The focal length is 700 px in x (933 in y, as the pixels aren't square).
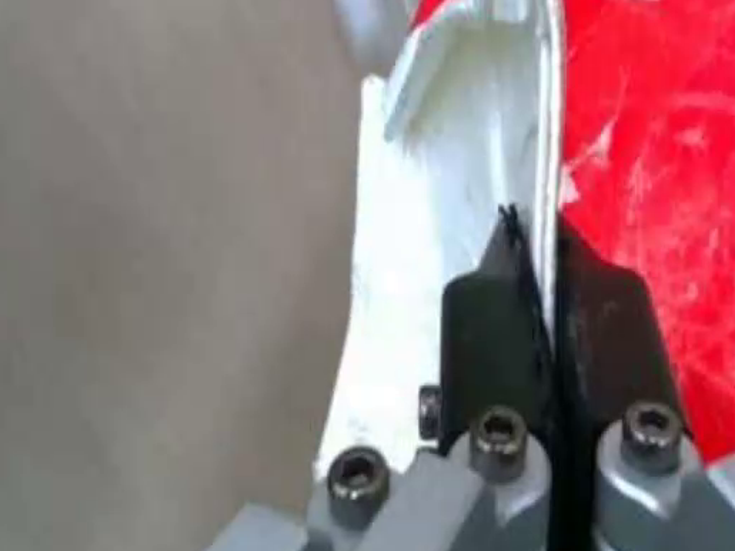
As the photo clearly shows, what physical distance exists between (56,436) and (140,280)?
0.242ft

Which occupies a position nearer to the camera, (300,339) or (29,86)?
(300,339)

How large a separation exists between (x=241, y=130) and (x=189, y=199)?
46 mm

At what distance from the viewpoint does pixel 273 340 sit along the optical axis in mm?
390

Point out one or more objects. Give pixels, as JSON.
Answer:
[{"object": "red-and-white glossy packet", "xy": [650, 132]}]

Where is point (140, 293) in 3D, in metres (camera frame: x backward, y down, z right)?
(-0.407, 0.007, -0.124)

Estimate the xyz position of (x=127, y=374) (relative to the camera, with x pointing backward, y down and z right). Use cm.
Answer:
(-39.0, 3.9, -12.5)

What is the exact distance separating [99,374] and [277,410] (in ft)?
0.319

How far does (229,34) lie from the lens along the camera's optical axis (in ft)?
1.534

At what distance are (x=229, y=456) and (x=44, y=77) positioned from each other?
9.08 inches

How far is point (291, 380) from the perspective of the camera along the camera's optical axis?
381mm

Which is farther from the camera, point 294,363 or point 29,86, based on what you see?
point 29,86

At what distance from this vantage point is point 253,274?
1.328 feet

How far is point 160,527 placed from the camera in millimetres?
360

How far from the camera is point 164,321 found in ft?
1.312

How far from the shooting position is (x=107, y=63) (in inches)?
18.36

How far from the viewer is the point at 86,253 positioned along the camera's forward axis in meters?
0.419
